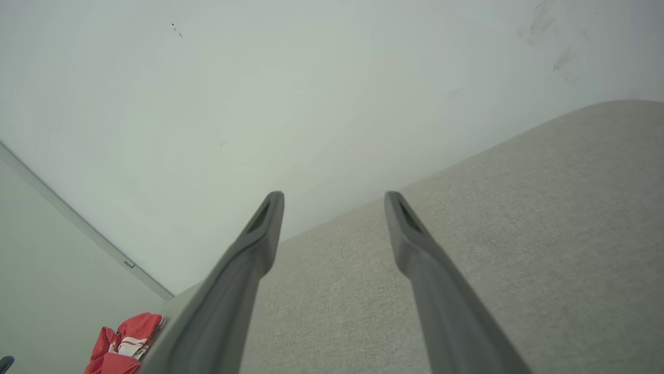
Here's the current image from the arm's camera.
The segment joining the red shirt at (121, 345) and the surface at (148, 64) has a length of 62.1 cm.
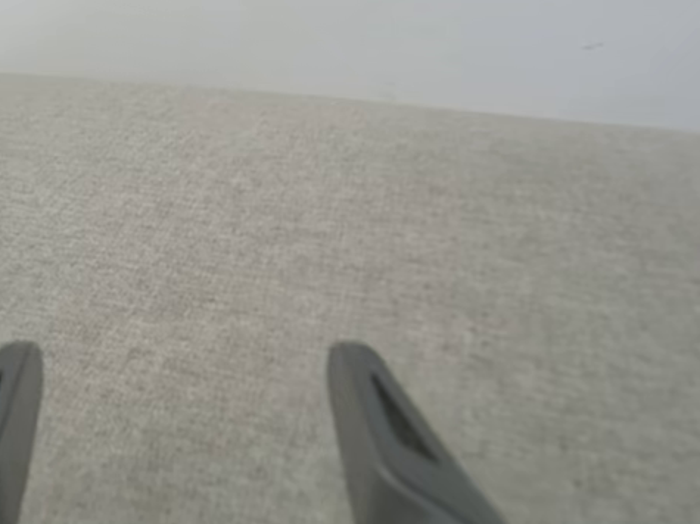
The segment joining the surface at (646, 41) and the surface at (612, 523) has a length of 39.0 cm.
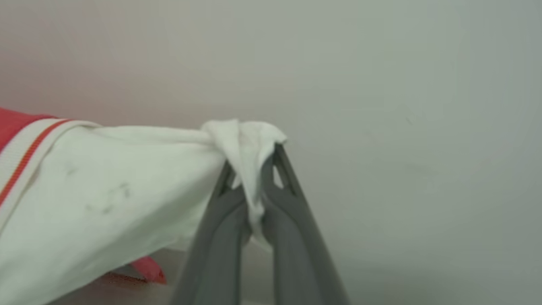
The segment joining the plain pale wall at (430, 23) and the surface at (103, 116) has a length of 29.1 cm.
